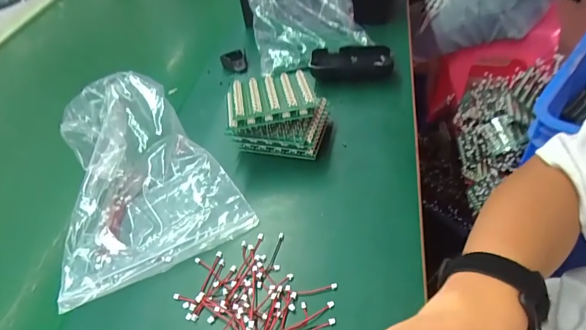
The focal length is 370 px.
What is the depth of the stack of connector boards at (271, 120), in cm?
42.1
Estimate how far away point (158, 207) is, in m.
0.338
